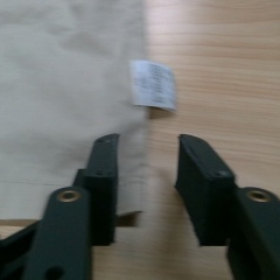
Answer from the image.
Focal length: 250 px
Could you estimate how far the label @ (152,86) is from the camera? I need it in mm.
141

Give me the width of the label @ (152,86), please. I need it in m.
0.024

